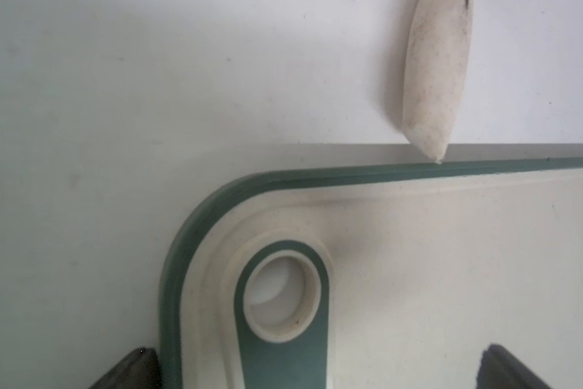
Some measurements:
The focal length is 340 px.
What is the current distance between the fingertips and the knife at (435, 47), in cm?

12 centimeters.

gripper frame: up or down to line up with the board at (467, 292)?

Down.

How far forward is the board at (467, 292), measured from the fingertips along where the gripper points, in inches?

2 inches.

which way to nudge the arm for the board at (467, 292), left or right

Right.

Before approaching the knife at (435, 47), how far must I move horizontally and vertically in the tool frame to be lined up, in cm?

Right: 5 centimeters, then up: 7 centimeters.

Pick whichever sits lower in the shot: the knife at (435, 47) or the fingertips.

The fingertips.

